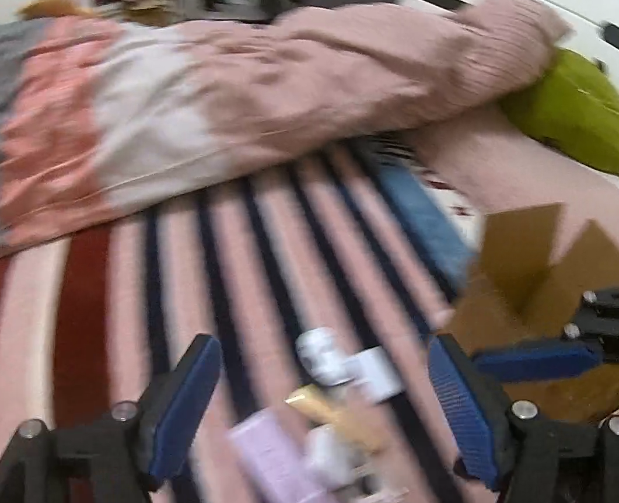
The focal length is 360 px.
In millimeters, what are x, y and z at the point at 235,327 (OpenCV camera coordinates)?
(-74, 76, 349)

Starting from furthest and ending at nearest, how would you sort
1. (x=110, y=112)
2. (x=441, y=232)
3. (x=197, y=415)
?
1. (x=441, y=232)
2. (x=110, y=112)
3. (x=197, y=415)

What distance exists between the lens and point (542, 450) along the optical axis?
2.32 inches

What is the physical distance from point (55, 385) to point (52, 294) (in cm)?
11.4

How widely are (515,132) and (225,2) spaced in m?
2.479

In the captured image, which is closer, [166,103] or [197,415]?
[197,415]

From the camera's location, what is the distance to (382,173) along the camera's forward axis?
57.8 cm

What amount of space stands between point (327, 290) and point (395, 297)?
80 mm

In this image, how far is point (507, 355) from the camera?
139 millimetres

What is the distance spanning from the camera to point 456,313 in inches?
11.39

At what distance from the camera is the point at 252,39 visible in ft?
1.777

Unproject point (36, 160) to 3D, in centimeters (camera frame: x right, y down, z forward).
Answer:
(-34.7, -11.2, 34.5)

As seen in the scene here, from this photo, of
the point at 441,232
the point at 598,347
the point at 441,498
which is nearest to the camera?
the point at 598,347

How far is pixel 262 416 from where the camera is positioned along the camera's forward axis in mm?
266

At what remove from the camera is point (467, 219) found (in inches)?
20.57

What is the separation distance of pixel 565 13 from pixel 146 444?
42.90 inches

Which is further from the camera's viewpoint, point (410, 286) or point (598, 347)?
point (410, 286)

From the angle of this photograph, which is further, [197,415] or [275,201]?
[275,201]

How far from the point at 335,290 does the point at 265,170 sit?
242 millimetres

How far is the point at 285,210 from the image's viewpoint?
19.04 inches

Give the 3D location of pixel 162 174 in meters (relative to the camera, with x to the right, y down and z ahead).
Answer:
(-0.188, -0.097, 0.422)

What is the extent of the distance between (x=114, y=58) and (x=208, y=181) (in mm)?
247

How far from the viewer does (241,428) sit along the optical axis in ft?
0.846
